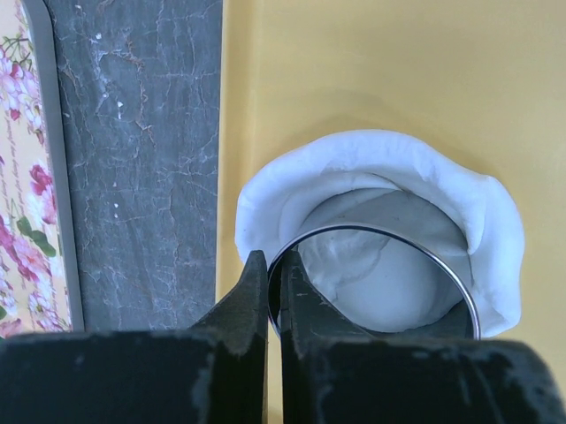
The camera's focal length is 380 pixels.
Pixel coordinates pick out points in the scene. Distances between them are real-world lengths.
- distance pixel (437, 330) to pixel (17, 79): 24.4cm.
- pixel (489, 173) depth value: 12.5cm.
- depth reading for pixel (550, 113): 11.2cm.
- pixel (474, 34)–pixel (550, 113) distance: 3.3cm.
- pixel (488, 67) z distance from camera: 11.4cm.
- depth of pixel (17, 79): 20.9cm.
- Distance (pixel (514, 246), pixel (489, 173)): 2.5cm.
